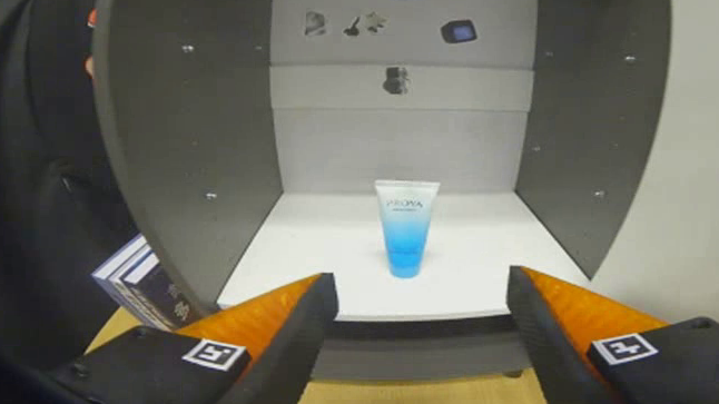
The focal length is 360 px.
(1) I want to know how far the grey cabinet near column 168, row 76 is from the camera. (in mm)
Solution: 252 millimetres
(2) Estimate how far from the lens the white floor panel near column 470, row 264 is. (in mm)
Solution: 385 millimetres
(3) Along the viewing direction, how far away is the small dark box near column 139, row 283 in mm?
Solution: 421 millimetres
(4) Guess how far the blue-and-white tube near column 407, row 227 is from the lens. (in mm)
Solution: 325 millimetres
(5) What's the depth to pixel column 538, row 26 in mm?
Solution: 392 millimetres
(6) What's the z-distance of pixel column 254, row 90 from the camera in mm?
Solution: 429 millimetres
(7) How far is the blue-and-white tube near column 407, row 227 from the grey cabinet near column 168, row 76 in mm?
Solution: 255 millimetres
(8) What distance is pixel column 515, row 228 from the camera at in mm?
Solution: 437 millimetres
